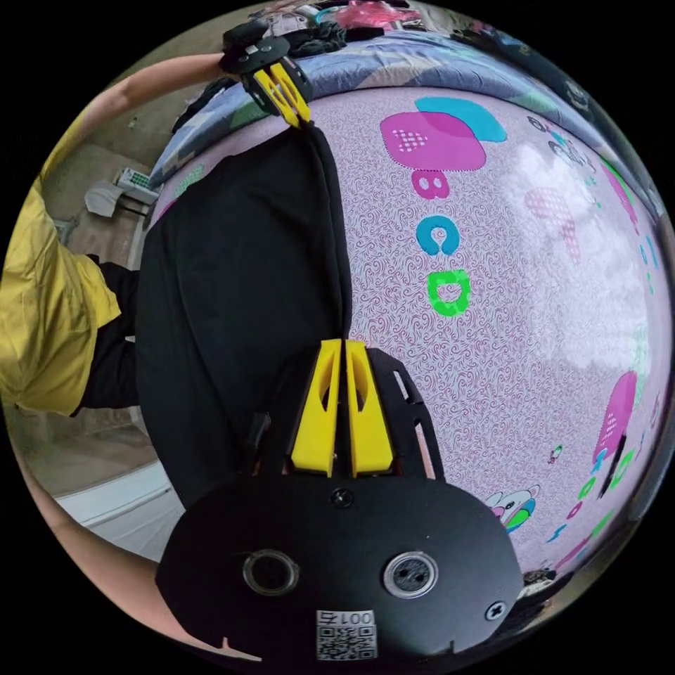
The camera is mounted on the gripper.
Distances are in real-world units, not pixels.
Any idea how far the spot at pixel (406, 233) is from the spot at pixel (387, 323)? 3.8 inches.
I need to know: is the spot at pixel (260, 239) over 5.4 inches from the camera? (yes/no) Yes.
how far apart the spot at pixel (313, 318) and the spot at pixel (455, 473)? 9.2 inches.
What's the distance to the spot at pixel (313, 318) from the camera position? 7.7 inches.
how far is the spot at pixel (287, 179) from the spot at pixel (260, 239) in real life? 3.5 inches.
